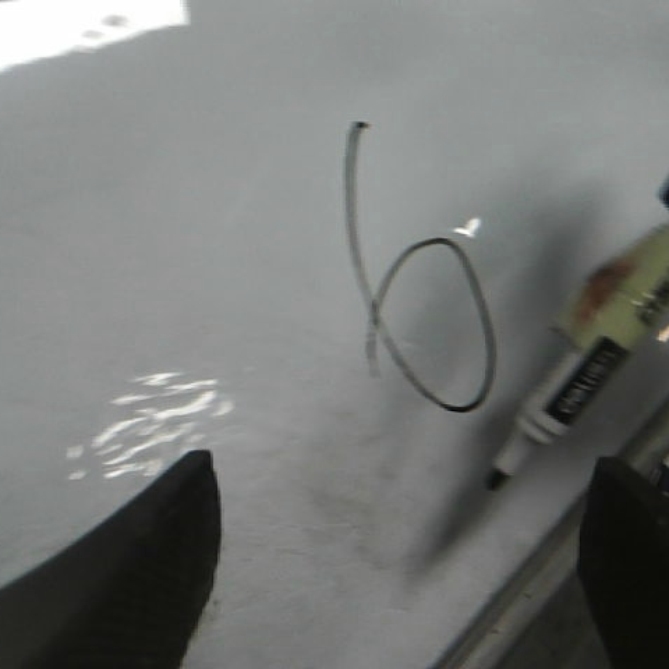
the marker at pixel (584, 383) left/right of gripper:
Right
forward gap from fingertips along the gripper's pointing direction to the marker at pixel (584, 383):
82 mm
